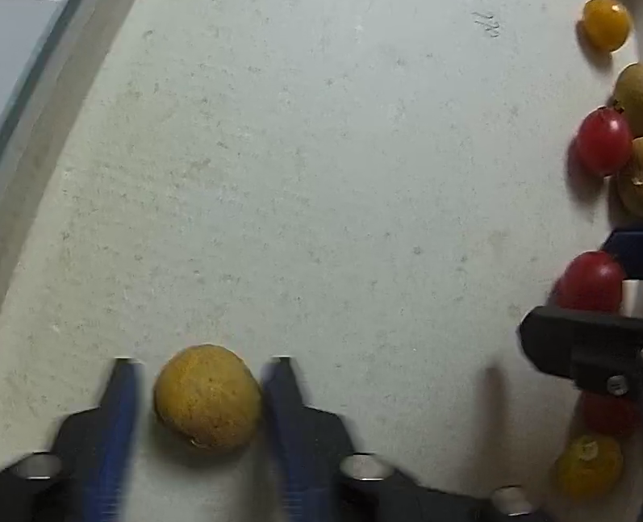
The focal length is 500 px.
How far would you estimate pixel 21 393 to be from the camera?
0.117 meters

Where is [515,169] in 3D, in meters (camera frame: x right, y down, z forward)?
(0.065, -0.029, 0.155)

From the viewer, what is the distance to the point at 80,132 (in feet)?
0.428

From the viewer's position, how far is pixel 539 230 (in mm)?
153

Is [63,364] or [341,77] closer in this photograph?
[63,364]

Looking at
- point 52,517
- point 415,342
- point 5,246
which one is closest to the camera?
point 52,517

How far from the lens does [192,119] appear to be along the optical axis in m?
0.137

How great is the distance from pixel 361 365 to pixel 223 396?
0.044m

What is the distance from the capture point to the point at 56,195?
0.415 feet

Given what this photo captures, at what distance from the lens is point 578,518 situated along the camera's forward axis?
14.5 cm

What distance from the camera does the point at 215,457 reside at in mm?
125

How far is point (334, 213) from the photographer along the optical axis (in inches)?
5.52

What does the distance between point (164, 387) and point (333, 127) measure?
0.286 feet

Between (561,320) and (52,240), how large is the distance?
0.134 m

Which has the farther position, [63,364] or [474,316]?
[474,316]

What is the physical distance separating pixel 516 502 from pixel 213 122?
12.2cm

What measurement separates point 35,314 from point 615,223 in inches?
7.66

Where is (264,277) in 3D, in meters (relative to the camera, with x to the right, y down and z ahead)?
(-0.015, 0.005, 0.134)

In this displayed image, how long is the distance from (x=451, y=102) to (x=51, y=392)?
15.0 centimetres

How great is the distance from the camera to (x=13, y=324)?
0.119m

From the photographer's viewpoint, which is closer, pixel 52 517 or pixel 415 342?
pixel 52 517

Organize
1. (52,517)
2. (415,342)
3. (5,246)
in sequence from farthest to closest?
(415,342) > (5,246) > (52,517)

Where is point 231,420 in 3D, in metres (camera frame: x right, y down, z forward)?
(-0.019, 0.036, 0.107)
